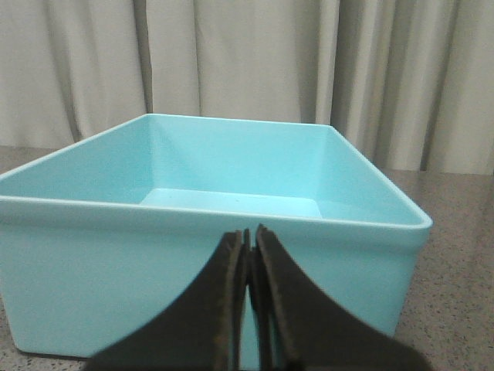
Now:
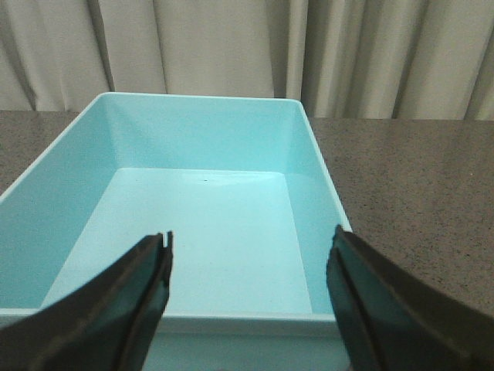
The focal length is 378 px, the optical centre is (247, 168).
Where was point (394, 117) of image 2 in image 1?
[422, 170]
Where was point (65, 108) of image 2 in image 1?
hidden
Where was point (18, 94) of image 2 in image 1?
[66, 132]
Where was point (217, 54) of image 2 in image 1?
[251, 100]
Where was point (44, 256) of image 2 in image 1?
hidden
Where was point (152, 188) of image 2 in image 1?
[185, 205]
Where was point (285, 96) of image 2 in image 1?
hidden
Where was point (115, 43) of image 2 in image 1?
[160, 87]
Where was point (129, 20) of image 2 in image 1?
[174, 67]
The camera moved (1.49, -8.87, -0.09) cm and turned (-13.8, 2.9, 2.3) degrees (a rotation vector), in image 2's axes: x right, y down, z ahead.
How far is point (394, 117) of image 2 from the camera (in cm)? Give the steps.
In image 1: (422, 170)
Lens distortion: small
Corrected for the turn = (422, 170) rotated by (13.8, -2.9, -2.3) degrees = (402, 71)
Shift in y = 71 - 117 = -46 px
Pixels from centre = 71 - 168 = -97 px
Depth = (focal length · move down - pixels from centre · move ahead) / shift = (378 · (-8.87) - (-97) · (-0.09)) / (-46) = (-3352.86 - 8.73) / (-46) = -3361.59 / (-46) = 73.1 cm
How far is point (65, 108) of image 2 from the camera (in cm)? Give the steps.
In image 1: hidden, so can't triangulate
Depth ≈ 66.2 cm
